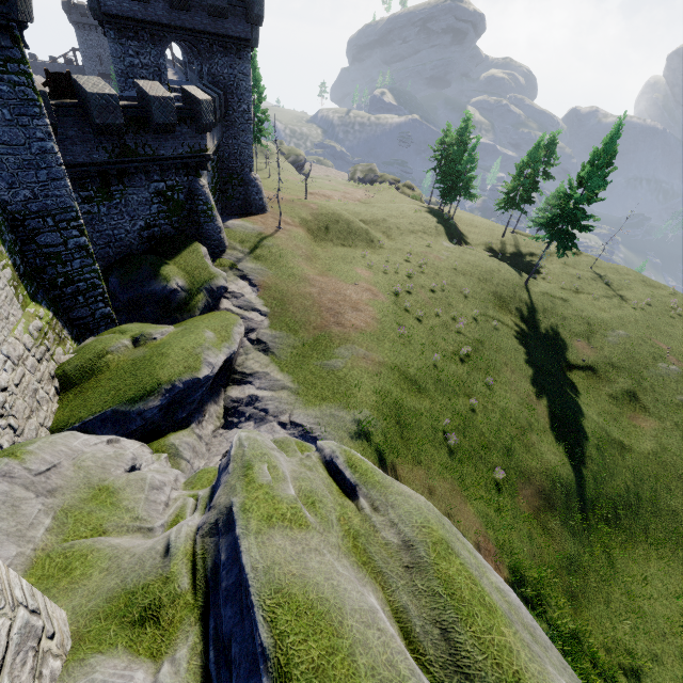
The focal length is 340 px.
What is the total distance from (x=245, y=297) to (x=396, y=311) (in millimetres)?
10884

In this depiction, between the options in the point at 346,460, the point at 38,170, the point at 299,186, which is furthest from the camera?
the point at 299,186

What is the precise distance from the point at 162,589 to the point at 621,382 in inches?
1381

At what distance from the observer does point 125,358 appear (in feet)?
49.0

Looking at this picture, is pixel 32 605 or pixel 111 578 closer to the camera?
pixel 32 605

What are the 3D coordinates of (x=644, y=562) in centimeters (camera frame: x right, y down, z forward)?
(1711, 1252, 1931)

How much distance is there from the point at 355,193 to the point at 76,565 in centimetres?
6098

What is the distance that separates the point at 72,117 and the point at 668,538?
131ft

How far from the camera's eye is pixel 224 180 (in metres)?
31.6

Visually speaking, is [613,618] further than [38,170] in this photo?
Yes

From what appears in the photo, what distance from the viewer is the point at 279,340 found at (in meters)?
20.8

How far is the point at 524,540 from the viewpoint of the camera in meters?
17.1

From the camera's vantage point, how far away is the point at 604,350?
30.8 m

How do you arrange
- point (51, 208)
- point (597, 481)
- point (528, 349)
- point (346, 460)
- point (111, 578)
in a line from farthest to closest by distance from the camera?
point (528, 349), point (597, 481), point (51, 208), point (346, 460), point (111, 578)

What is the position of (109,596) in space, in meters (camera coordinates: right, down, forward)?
(-3.00, 3.29, 4.42)

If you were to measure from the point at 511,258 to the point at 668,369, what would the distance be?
2157 cm

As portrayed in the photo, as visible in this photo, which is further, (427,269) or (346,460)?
(427,269)

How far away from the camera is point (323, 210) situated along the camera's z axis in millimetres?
36375

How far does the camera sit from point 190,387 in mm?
14508

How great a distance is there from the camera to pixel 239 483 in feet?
17.6

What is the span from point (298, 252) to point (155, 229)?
10.6 m

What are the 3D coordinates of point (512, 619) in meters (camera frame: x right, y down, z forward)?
(1.77, 2.87, 3.53)

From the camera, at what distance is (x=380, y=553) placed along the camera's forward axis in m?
4.36
